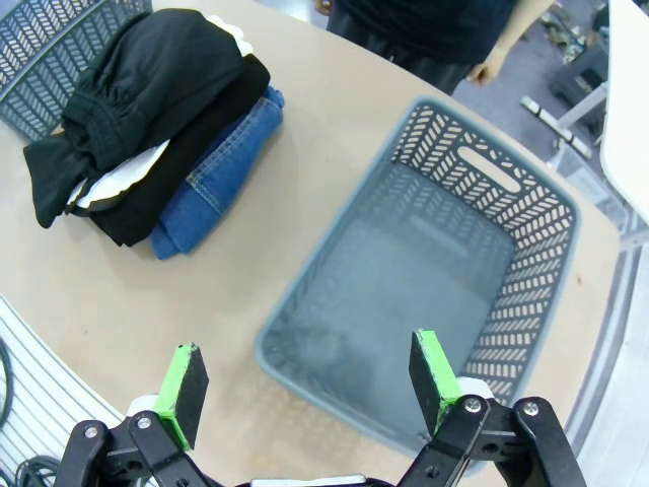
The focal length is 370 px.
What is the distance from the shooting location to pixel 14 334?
348 mm

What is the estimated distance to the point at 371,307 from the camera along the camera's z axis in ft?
1.328

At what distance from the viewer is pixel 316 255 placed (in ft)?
0.945

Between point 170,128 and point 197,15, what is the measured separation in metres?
0.137

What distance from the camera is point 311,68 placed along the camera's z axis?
0.484 metres

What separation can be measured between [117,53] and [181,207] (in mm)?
197

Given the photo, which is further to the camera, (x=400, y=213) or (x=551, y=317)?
(x=400, y=213)

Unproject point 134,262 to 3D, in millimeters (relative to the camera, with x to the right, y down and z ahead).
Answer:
(-221, 12, 391)

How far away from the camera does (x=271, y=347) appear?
32.1 centimetres

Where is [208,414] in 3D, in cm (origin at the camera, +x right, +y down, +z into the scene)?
(-12.6, 17.6, 36.1)

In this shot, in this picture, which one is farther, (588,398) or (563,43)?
(563,43)

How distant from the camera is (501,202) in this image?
0.406 metres

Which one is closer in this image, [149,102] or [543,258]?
[149,102]

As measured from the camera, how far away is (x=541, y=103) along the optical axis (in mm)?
1670

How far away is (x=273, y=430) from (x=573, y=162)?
1771 millimetres

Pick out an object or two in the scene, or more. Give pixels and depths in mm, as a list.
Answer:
- jeans [219,169]: 366 mm

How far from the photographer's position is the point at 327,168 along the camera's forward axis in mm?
446

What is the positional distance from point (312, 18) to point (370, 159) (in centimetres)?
159.0
